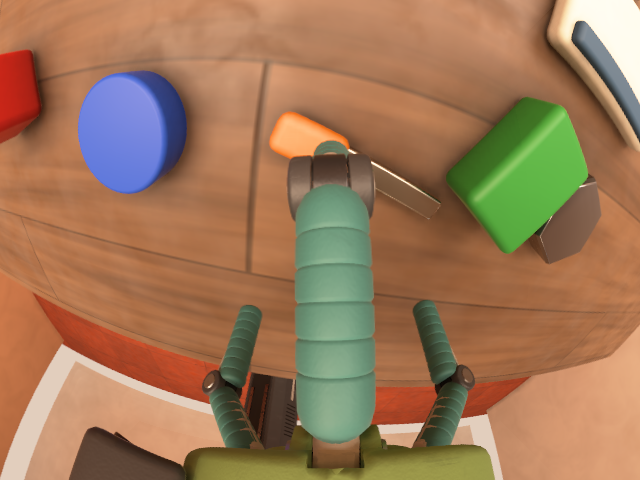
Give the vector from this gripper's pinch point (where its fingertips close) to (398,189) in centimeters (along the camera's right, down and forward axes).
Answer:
(3.5, -4.3, 0.9)

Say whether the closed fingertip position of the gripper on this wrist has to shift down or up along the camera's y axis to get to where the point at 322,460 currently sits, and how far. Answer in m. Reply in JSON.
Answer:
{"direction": "down", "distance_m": 0.021}

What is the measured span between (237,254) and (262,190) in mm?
53

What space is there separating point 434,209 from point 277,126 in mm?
99

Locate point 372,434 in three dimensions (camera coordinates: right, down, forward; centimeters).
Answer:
(0.9, 3.4, 3.8)

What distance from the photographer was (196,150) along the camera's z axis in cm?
13.9

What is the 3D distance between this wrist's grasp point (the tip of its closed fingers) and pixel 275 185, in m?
0.061

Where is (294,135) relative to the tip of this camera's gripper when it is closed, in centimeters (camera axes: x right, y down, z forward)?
(-2.0, -6.4, -1.4)

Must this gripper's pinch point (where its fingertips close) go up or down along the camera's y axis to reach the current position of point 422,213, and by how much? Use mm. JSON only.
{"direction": "up", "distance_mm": 31}

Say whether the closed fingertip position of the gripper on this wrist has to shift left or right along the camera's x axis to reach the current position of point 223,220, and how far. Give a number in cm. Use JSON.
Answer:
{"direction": "left", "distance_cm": 7.0}

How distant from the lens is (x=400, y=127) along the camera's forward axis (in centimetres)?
12.9

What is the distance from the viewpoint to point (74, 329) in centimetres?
188.4

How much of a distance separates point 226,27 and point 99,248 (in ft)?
0.683

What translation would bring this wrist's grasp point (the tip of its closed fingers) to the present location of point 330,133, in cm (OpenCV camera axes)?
(-0.3, -6.6, -1.2)

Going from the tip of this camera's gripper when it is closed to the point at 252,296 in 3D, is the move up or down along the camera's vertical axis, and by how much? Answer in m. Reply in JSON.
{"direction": "down", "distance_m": 0.029}

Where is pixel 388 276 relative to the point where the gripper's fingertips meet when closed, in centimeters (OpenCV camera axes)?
(4.1, 1.0, 5.5)

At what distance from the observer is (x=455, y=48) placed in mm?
101

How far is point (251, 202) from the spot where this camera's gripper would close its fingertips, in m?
0.068

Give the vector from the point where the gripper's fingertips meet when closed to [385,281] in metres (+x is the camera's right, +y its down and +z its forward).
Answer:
(0.040, 0.014, 0.058)

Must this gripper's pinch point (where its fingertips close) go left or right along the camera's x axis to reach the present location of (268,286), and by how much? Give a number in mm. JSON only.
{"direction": "left", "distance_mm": 47}
